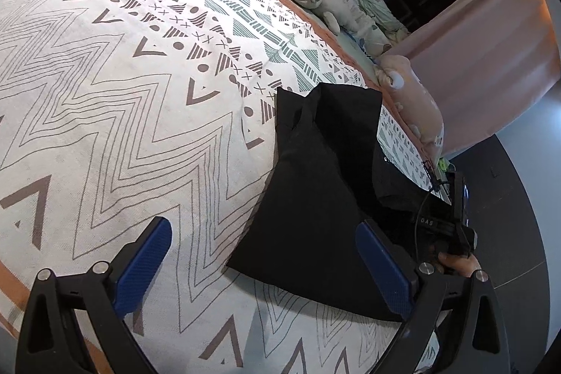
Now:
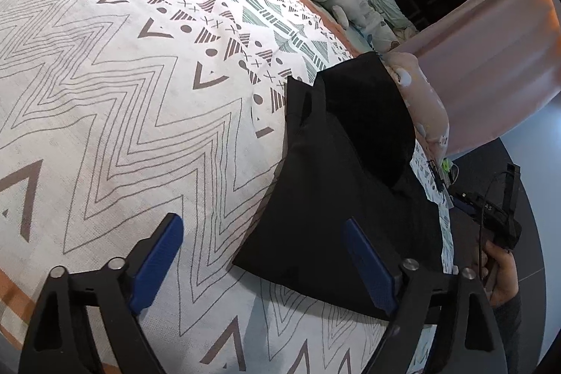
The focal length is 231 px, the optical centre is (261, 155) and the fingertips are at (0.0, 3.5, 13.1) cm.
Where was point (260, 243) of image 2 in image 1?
[252, 248]
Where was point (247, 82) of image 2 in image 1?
[237, 96]
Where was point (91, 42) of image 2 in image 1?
[89, 62]
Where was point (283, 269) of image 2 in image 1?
[276, 271]
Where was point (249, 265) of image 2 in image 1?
[243, 267]
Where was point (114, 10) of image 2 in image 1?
[110, 30]
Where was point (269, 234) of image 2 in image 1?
[260, 239]
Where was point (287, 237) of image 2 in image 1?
[278, 241]
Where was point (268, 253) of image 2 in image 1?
[259, 256]
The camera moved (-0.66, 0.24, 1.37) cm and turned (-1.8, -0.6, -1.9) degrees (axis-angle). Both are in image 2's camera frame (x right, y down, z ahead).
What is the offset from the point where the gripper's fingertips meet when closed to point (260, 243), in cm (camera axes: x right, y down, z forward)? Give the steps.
Same point in image 1: (252, 248)
Lens distortion: small
Without the rotation = (252, 248) rotated by (1.8, 0.6, 1.9) degrees = (252, 239)
Parallax in x = 252 - 260 = -8 px, too small to triangulate
Depth by eye ≈ 14.8 cm
Right of the camera ≈ -0.1 cm
Down from the camera ≈ 6.0 cm
From the fingertips = (right, down, depth) - fingertips = (-0.1, 6.0, 14.8) - (0.0, 3.5, 13.1) = (-0.1, 2.5, 1.7) cm
Would closing now pinch that exact spot? no
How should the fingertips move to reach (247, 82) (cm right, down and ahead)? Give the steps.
Same point in image 1: (237, 96)
Lens distortion: small
Without the rotation = (237, 96) rotated by (1.8, 0.6, 1.9) degrees = (241, 88)
Parallax in x = 241 - 247 = -6 px, too small to triangulate
Depth by eye ≈ 23.2 cm
Right of the camera ≈ -1.5 cm
Down from the camera ≈ -7.6 cm
From the fingertips = (right, down, depth) - fingertips = (-1.5, -7.6, 23.2) - (0.0, 3.5, 13.1) = (-1.5, -11.1, 10.1) cm
Would closing now pinch that exact spot? no
